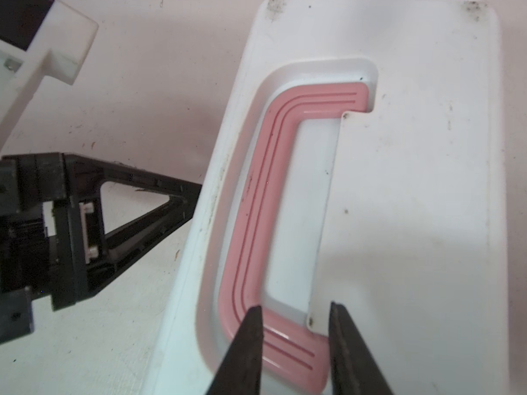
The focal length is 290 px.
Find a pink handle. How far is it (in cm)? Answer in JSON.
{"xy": [252, 211], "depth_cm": 15.0}
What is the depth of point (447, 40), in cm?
15.0
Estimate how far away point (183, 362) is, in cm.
12.9
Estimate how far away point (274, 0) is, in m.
0.185
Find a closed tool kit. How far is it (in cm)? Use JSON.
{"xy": [408, 190], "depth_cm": 13.0}
